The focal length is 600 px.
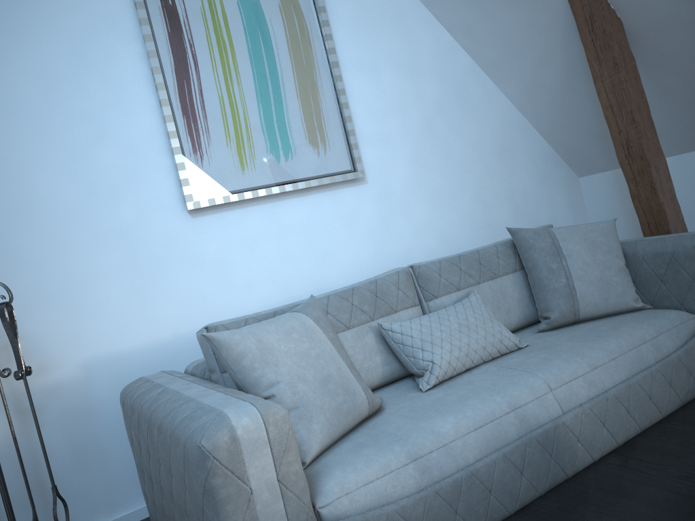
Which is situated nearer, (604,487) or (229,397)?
(229,397)

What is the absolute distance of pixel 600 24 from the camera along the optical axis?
2.92 m

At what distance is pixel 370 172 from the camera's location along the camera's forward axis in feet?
10.6

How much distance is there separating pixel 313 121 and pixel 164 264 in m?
1.04

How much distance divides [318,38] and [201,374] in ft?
5.99

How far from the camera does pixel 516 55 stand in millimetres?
3485

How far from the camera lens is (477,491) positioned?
1.78m

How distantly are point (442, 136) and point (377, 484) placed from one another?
2327mm

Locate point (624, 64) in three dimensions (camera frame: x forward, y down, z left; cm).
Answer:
(295, -96, -135)

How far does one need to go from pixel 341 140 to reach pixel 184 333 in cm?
125

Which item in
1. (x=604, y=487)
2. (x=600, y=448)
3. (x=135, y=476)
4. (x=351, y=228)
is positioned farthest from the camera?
(x=351, y=228)

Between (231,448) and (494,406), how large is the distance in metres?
0.92

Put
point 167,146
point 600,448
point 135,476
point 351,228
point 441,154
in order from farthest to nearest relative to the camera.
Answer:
point 441,154, point 351,228, point 167,146, point 135,476, point 600,448

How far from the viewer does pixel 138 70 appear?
8.70ft

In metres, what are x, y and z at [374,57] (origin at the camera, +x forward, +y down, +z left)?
(3.31, -1.12, -0.15)

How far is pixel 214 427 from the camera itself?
1.43 metres

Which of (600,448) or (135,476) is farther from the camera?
(135,476)

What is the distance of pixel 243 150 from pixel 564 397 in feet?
5.78

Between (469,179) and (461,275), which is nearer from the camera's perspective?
(461,275)

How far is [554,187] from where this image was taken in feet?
13.0

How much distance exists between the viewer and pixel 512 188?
12.3 ft

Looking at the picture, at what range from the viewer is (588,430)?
6.72ft

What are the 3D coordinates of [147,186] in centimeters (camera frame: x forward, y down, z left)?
(263, -33, 87)
